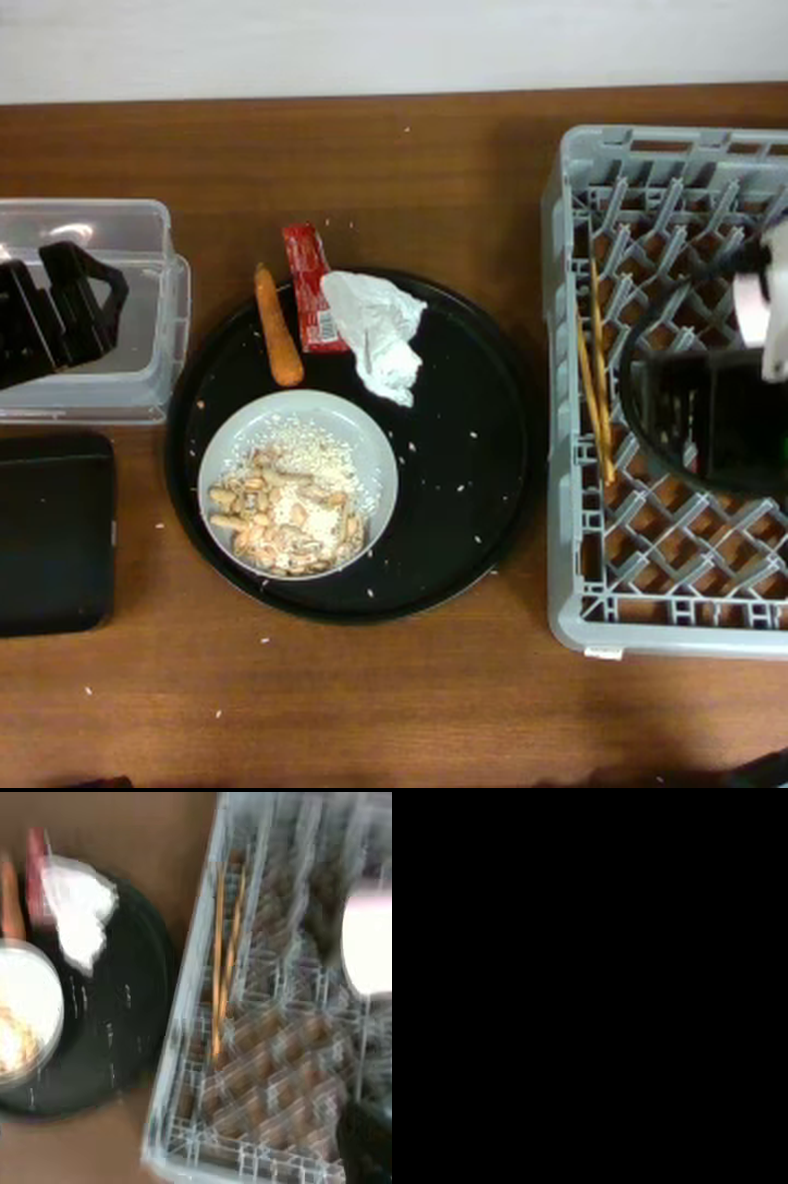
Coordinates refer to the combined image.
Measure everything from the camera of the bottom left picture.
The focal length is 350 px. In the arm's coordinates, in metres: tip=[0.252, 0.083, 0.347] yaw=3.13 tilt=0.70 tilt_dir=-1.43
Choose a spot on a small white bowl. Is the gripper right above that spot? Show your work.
Small white bowl: pixel (383, 939)
Where the gripper would land: (198, 1090)
Error right in the picture: about 0.188 m
Error up in the picture: about 0.148 m
Picture right, in the arm's axes = (cos(yaw), sin(yaw)) = (cos(3.13), sin(3.13)) = (-1.000, 0.012)
Picture up, in the arm's axes = (-sin(yaw), cos(yaw)) = (-0.012, -1.000)
Move = error right * picture right + error up * picture up = 0.188 * (-1.000, 0.012) + 0.148 * (-0.012, -1.000) = (-0.190, -0.146) m
New position = tip + move = (0.252, 0.083) + (-0.190, -0.146) = (0.062, -0.063) m
Distance to move = sqrt((-0.190)^2 + (-0.146)^2) = 0.240 m
Lined up (within 0.02 m)? 0.240 >= 0.02, so no
